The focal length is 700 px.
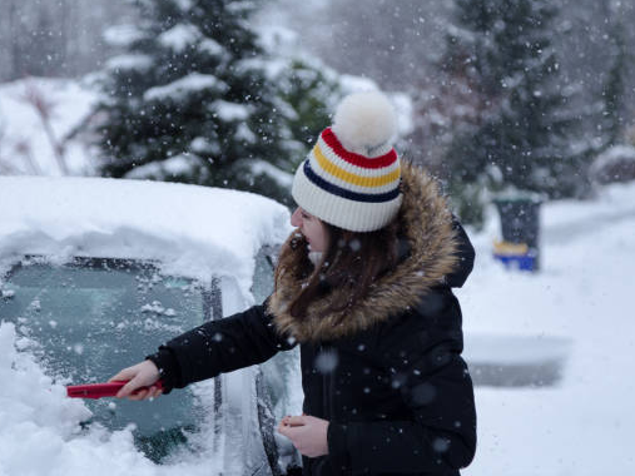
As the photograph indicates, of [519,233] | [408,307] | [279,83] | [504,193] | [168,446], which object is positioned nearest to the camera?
[408,307]

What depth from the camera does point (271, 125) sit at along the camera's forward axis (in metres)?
8.53

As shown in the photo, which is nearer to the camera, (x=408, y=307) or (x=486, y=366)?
(x=408, y=307)

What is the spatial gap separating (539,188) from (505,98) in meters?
2.84

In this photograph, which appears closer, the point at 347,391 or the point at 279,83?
the point at 347,391

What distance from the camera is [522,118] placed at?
19.1 m

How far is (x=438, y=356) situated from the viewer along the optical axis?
1491 millimetres

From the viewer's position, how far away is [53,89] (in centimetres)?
2086

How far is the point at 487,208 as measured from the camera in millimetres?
18617

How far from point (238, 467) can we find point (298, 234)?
63 centimetres

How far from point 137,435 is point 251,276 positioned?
66 cm

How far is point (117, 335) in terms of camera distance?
2154 mm

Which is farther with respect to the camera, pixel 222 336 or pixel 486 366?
pixel 486 366

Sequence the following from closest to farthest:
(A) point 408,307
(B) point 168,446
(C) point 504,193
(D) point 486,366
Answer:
(A) point 408,307, (B) point 168,446, (D) point 486,366, (C) point 504,193

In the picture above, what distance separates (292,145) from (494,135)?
11.7 meters

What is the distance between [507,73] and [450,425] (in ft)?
61.9

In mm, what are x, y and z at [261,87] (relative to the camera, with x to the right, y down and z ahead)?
(-675, -1806, 8433)

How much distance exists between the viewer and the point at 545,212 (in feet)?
64.0

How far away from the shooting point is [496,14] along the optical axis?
1901cm

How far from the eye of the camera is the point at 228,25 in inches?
334

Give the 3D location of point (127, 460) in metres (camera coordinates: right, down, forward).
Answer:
(-0.48, 0.56, 1.76)

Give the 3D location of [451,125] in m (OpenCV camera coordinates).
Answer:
(3.61, -3.02, 19.00)

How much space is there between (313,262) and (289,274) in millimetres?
76
